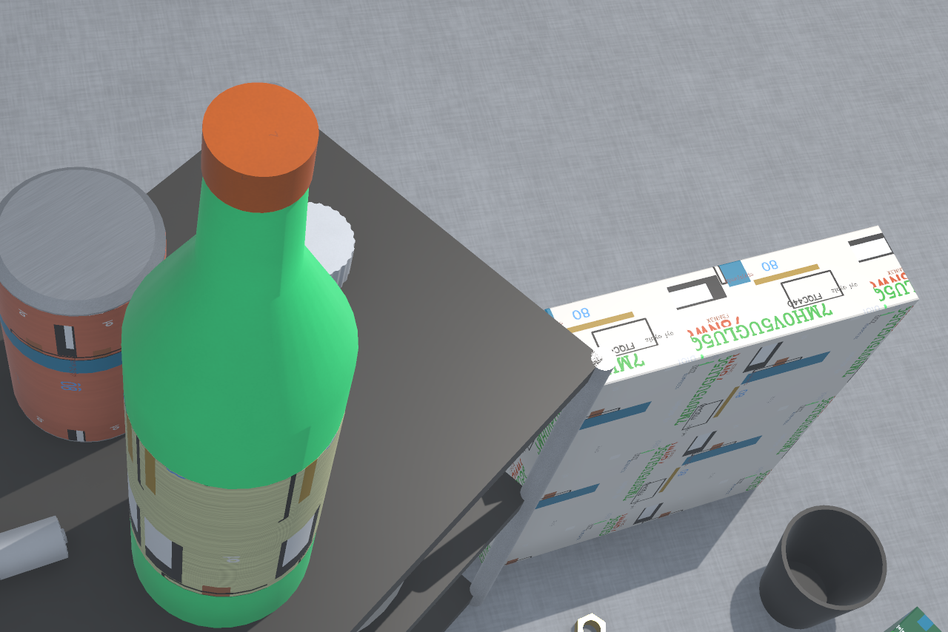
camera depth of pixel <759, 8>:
1.345 m
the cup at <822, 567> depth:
1.077 m
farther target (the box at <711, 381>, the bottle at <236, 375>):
the box
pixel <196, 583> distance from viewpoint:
0.591 m
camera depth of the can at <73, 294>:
0.563 m
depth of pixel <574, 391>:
0.723 m
